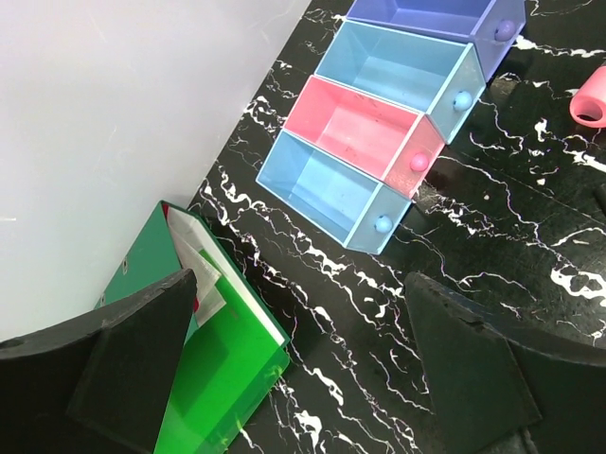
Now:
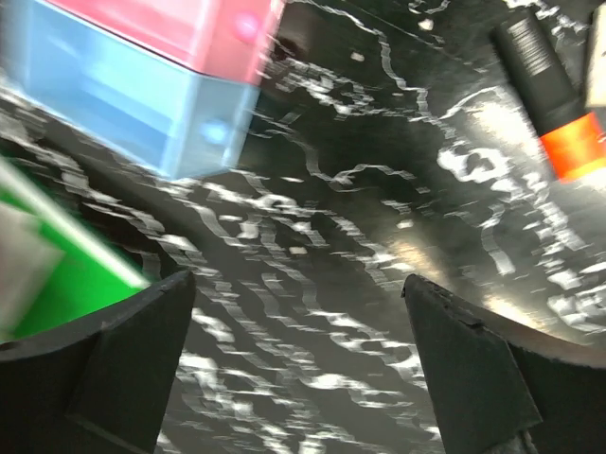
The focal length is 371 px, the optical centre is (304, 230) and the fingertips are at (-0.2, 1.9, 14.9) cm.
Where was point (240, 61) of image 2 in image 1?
[408, 183]
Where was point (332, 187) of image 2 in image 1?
[460, 287]
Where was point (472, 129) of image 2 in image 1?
[581, 256]
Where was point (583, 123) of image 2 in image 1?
out of view
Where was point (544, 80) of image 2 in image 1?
out of view
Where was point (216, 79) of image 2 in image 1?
[392, 189]
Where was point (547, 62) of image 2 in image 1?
out of view
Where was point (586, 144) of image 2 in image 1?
out of view
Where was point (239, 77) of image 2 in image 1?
[405, 193]
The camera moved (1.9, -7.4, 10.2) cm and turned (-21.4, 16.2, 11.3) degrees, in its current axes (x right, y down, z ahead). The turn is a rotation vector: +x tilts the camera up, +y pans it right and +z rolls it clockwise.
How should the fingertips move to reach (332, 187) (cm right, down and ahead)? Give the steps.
Match in image 1: (460, 287)
Lens distortion: small
Without the rotation = (460, 287) rotated by (21.4, -16.2, -11.3) degrees = (343, 127)
Disparity in y = 127 − 187 = -60 px
Pixels from centre = 127 − 230 = -103 px
Depth = (focal length × move down − pixels from centre × move ahead) / disparity = (371 × (-7.4) − (-103) × 10.2) / (-60) = (-2745.4 − (-1050.6)) / (-60) = -1694.8 / (-60) = 28.2 cm
Right of the camera = (x − centre x) × depth / focal length = (332 − 304) × 28.2 / 371 = 2.1 cm
Down from the camera = (y − centre y) × depth / focal length = (187 − 230) × 28.2 / 371 = -3.3 cm
Offset = (right, down, depth) − fingertips = (2.1, -3.3, 28.2) − (-0.2, 1.9, 14.9) = (2.3, -5.2, 13.3) cm
Would closing now pinch that exact spot? no
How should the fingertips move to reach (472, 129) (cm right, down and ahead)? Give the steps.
Match in image 1: (581, 256)
Lens distortion: small
Without the rotation = (581, 256) rotated by (21.4, -16.2, -11.3) degrees = (442, 79)
Disparity in y = 79 − 129 = -50 px
Pixels from centre = 79 − 230 = -151 px
Depth = (focal length × move down − pixels from centre × move ahead) / disparity = (371 × (-7.4) − (-151) × 10.2) / (-50) = (-2745.4 − (-1540.2)) / (-50) = -1205.2 / (-50) = 24.1 cm
Right of the camera ≈ 11.1 cm
Down from the camera ≈ -6.7 cm
Offset = (right, down, depth) − fingertips = (11.1, -6.7, 24.1) − (-0.2, 1.9, 14.9) = (11.3, -8.6, 9.2) cm
Would closing now pinch that exact spot? no
